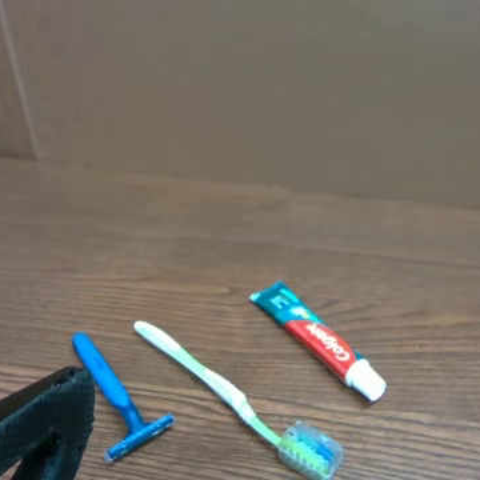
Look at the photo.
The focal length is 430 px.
left or right to line up w/ the toothpaste tube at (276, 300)? -> Relative to my fingers, the toothpaste tube is on my left.
How much does the wrist need to advance for the fingertips to be even with the toothpaste tube? Use cm. -> The remaining forward travel before the fingers are even with the toothpaste tube is 24.6 centimeters.
Should you shift left or right to be lined up with the blue razor? -> Aligning the TCP with the blue razor requires a shift to the left.
Give the along-axis distance from the fingertip plane to the green-white toothbrush. Use cm. -> Depth-wise, along the approach, the green-white toothbrush lies in front of the fingers by 10.2 centimeters.
How far ahead of the fingertips, along the approach axis, is the blue razor? Use cm. -> Along the gripper's pointing direction, the blue razor lies ahead of the fingertips by 11.0 centimeters.
pointing at the green-white toothbrush: required horizontal and vertical move
Use cm. -> The horizontal and vertical correction to target the green-white toothbrush is 0.8 centimeters right and 14.7 centimeters down.
